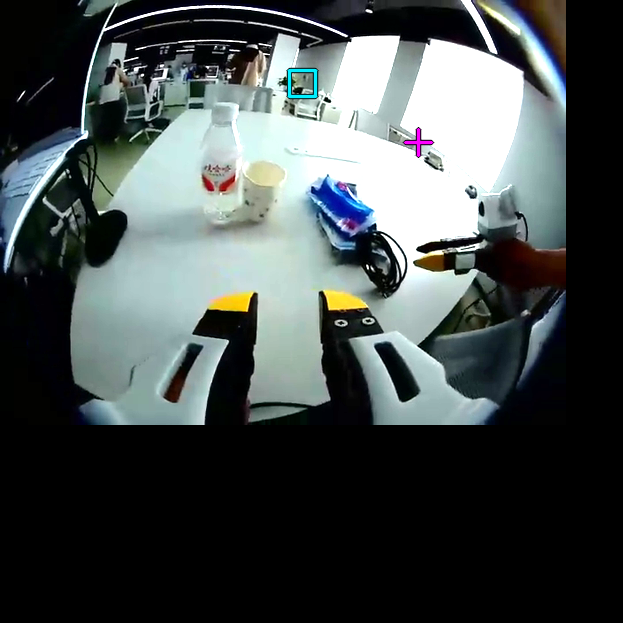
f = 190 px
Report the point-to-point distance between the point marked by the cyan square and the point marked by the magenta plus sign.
The distance of the point marked by the cyan square from the point marked by the magenta plus sign is about 4.49 meters.

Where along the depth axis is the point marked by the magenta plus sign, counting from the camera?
The distance between the lens and the point marked by the magenta plus sign is 2.10 meters.

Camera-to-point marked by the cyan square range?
The estimated depth of the point marked by the cyan square from the camera is 5.01 meters.

